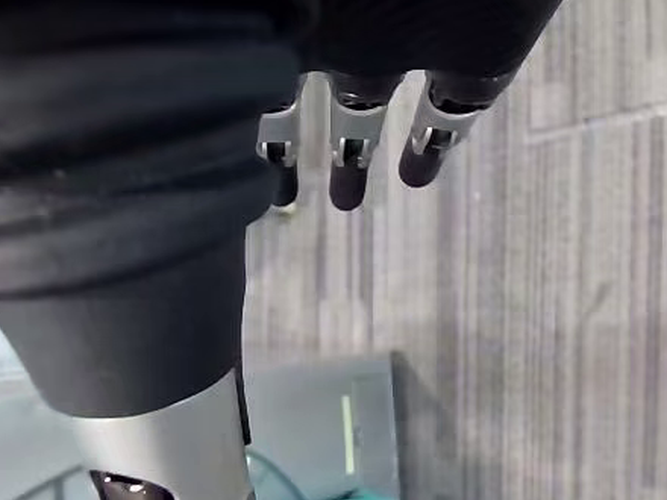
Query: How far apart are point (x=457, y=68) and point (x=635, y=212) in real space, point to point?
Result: Just about 51.5 cm.
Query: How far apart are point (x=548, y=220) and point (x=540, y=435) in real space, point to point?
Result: Just about 25.1 cm.
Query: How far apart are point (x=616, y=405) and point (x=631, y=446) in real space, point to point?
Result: Just about 4.4 cm.
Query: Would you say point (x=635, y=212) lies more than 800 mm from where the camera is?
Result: no
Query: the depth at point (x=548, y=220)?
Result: It's 57.4 cm away.
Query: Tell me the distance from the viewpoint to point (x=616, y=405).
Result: It's 51.4 cm away.
